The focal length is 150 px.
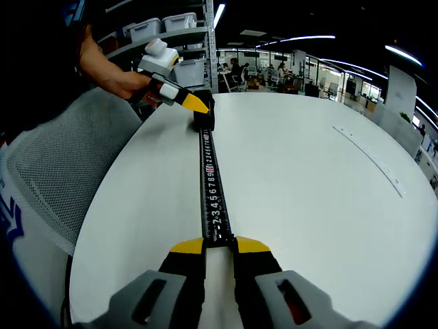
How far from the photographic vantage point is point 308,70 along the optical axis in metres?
3.89

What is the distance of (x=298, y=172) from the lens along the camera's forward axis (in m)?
0.19

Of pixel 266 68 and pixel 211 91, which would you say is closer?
pixel 211 91

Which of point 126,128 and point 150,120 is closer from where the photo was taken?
point 126,128

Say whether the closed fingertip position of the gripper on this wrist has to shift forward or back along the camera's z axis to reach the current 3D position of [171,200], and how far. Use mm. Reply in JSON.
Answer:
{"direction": "forward", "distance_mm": 44}

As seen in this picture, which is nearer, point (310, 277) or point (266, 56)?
point (310, 277)

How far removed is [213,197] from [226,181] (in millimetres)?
40

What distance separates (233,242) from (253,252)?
32 millimetres

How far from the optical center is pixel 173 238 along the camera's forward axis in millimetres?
129

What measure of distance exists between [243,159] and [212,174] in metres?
0.06

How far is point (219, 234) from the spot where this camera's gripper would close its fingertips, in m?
0.009

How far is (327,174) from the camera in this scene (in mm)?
185

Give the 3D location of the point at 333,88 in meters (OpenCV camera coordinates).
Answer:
(4.145, -3.003, 3.543)

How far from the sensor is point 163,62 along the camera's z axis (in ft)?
0.69

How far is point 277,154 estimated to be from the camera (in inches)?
9.02

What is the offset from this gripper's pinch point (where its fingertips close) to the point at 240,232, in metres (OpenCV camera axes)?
(0.014, 0.001, 0.007)

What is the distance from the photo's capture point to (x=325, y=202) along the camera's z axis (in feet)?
0.48

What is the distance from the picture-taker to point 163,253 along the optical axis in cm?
11.6

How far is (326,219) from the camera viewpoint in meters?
0.13

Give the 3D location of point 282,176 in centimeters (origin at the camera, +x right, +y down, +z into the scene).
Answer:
(8.6, 1.0, 18.9)

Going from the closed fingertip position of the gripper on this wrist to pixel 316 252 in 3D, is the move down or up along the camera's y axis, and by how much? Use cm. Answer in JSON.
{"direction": "down", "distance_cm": 2.1}

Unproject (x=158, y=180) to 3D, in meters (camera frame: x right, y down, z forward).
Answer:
(-0.092, 0.016, 0.197)

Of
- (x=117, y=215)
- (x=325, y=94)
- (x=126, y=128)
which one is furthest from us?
(x=325, y=94)

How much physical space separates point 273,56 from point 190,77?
5.71m

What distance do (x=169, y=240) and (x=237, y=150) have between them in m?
0.18

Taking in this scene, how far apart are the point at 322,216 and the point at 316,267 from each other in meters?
0.06

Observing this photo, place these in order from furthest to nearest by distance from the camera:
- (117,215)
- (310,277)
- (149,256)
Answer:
(117,215) → (149,256) → (310,277)
